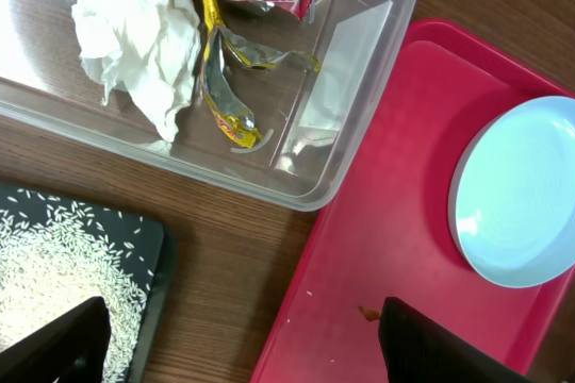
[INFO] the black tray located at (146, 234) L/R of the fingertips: Left.
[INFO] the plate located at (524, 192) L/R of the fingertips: Right.
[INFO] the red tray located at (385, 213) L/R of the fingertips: Right.
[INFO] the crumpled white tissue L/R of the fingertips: Left.
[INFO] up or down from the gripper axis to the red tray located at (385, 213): Down.
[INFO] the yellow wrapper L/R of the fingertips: Left.
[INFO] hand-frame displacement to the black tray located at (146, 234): 0.078 metres left, 0.075 metres down, 0.156 metres forward.
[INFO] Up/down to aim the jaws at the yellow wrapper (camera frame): Up.
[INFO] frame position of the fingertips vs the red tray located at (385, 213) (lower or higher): Lower.
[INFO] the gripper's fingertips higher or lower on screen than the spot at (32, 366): Higher.
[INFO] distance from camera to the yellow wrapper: 0.248 metres.
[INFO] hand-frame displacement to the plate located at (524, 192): 0.276 metres right, 0.077 metres down, 0.236 metres forward.
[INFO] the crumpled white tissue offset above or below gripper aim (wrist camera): 0.055 metres up.
